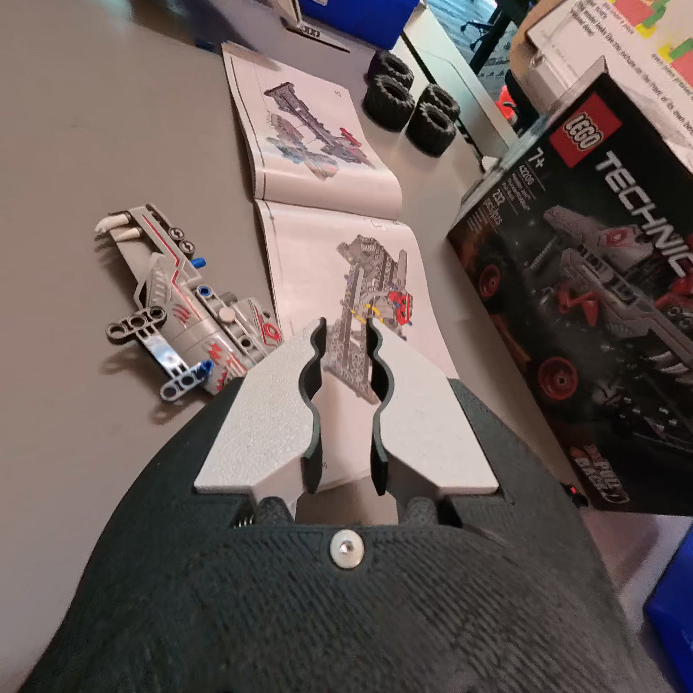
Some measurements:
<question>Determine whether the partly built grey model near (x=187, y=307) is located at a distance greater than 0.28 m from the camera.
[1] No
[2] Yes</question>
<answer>1</answer>
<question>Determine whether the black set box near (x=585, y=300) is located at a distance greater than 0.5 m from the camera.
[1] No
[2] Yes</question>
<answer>1</answer>
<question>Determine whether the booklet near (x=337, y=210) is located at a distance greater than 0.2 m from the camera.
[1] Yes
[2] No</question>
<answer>1</answer>
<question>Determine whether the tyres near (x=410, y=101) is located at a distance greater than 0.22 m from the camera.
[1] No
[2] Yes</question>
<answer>2</answer>
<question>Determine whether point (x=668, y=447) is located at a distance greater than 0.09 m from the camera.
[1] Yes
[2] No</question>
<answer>1</answer>
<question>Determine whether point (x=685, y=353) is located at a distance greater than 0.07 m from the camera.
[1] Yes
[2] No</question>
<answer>1</answer>
